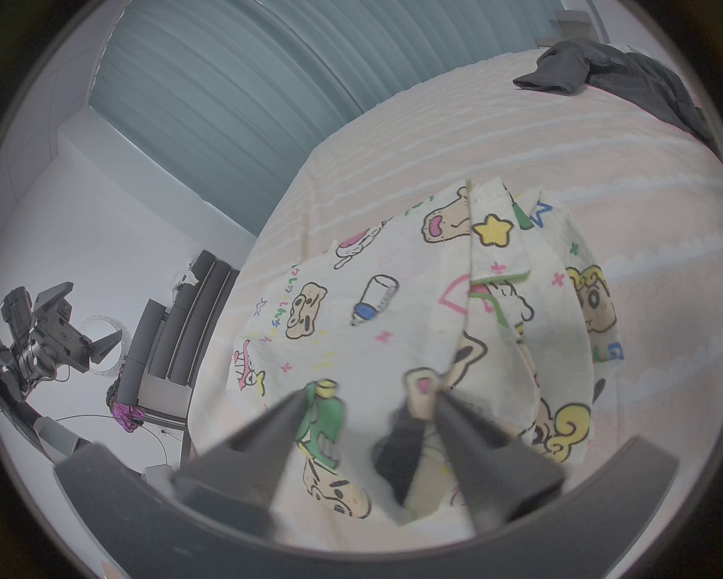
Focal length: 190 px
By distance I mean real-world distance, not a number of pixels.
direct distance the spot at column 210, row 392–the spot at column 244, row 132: 1.693 metres
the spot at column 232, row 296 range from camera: 0.493 metres
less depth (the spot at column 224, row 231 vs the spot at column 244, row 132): the spot at column 244, row 132
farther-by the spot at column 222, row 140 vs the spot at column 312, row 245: 0.776 metres
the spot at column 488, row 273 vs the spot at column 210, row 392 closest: the spot at column 488, row 273
